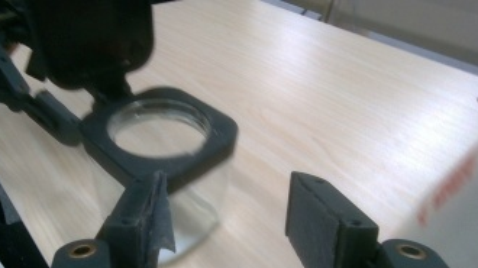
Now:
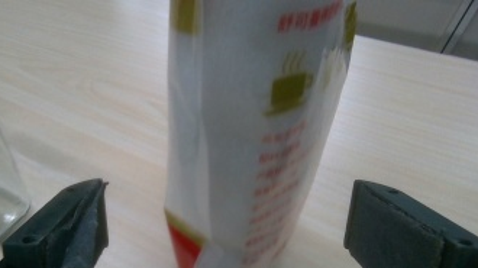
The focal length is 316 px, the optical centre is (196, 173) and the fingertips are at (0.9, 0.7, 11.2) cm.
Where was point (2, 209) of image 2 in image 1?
[199, 215]
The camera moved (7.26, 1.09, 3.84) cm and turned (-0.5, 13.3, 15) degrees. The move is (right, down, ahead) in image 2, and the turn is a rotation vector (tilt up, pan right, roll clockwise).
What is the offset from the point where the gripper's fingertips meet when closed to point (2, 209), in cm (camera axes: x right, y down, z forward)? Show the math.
Match in image 1: (199, 215)
Lens distortion: small
Without the rotation = (199, 215) rotated by (0.5, -13.3, -15) degrees = (136, 221)
Shift in x = 136 − 2 = 134 px
Pixels from centre = 136 − 196 = -60 px
Depth = (focal length × move right − pixels from centre × move ahead) / shift = (316 × 7.26 − (-60) × 3.84) / 134 = (2294.16 − (-230.4)) / 134 = 2524.56 / 134 = 18.8 cm
Right of the camera ≈ -11.7 cm
Down from the camera ≈ 2.1 cm
Offset = (right, down, depth) − fingertips = (-11.7, 2.1, 18.8) − (0.9, 0.7, 11.2) = (-12.6, 1.4, 7.6) cm
Between the fingers? no
